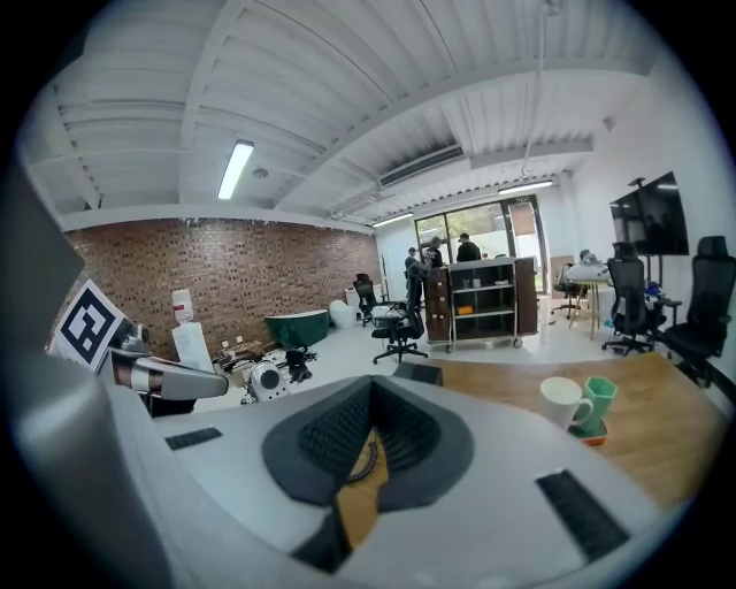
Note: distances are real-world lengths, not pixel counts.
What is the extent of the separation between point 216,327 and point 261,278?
107.8 centimetres

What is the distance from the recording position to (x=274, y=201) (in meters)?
2.777

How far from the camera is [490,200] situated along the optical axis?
11.066 ft

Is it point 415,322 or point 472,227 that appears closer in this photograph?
point 415,322

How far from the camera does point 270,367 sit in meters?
1.392

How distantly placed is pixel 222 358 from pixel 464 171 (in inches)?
172.63

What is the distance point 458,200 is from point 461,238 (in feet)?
4.842

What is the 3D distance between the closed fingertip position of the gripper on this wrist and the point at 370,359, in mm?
2105

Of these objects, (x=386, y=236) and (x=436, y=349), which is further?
(x=386, y=236)

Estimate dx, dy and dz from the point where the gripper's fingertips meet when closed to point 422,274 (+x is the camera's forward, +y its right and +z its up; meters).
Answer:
(1.607, 0.539, 0.245)

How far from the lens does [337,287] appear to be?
160.63 inches

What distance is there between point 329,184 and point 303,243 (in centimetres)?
133.0

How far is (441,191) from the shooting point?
136.83 inches

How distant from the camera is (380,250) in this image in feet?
17.543

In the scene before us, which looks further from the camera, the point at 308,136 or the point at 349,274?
the point at 349,274

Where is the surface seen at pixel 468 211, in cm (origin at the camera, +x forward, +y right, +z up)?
(377.6, 247.0, 206.7)

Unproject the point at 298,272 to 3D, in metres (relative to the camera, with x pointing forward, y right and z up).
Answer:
(3.289, -1.435, 0.421)

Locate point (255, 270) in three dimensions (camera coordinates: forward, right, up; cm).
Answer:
(263.3, -195.6, 38.1)

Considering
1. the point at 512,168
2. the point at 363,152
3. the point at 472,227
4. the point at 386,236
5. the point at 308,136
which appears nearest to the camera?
the point at 308,136

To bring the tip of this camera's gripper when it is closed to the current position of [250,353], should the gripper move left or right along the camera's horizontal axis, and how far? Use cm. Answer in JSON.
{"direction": "left", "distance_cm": 154.8}

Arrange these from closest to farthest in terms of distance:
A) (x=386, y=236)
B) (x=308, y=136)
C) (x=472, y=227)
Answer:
(x=308, y=136), (x=472, y=227), (x=386, y=236)

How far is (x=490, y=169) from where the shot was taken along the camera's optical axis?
2.449 meters

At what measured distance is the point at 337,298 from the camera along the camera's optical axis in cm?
406.1

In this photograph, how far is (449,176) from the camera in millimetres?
2288

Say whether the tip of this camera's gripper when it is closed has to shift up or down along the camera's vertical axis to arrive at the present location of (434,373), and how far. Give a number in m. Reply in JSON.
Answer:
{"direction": "down", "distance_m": 0.136}

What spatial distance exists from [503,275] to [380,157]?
2330 mm

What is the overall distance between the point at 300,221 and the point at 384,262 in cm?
277.6
